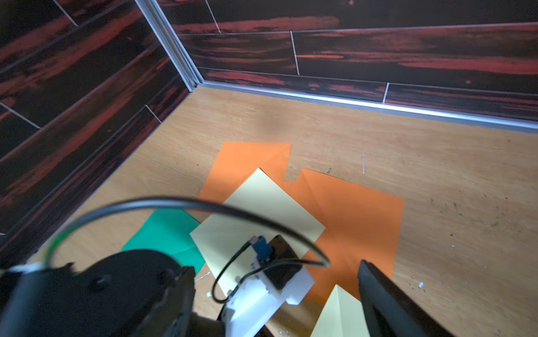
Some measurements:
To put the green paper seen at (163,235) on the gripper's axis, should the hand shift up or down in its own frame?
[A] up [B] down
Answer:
B
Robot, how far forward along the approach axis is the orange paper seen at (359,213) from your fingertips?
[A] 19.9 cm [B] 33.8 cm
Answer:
A
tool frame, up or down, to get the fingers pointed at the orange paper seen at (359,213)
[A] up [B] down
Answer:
B
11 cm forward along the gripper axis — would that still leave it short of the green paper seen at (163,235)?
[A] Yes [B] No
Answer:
A
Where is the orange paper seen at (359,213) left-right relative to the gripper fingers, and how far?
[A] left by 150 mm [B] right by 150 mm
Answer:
B
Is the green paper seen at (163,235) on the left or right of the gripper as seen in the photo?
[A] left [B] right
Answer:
A
